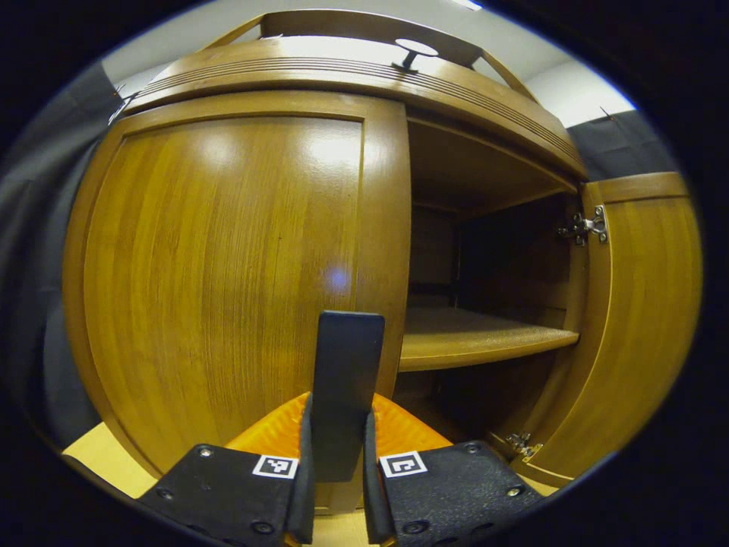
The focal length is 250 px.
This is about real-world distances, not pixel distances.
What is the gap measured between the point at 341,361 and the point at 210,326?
0.086 metres

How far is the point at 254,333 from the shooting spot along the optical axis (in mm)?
131

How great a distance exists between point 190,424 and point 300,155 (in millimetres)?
242

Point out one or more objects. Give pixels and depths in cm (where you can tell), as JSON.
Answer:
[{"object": "hinge", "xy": [582, 226]}, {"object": "handle", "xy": [345, 395], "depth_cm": 10.7}]

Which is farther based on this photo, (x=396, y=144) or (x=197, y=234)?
(x=396, y=144)

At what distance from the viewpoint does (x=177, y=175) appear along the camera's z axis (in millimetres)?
116

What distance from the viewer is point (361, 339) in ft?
0.361

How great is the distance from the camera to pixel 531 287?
31.0 centimetres

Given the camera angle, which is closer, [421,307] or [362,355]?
[362,355]

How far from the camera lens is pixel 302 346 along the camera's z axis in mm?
137

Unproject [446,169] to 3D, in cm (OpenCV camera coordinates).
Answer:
(10.4, -14.6, 26.5)

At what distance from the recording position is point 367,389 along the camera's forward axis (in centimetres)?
10.9

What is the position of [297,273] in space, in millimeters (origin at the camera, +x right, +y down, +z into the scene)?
(-39, 0, 137)

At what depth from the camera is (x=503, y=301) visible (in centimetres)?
37.3

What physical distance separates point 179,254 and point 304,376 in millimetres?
119

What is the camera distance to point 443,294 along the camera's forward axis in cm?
54.4

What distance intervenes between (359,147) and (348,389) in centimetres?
16.5

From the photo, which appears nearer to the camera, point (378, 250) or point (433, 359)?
point (378, 250)
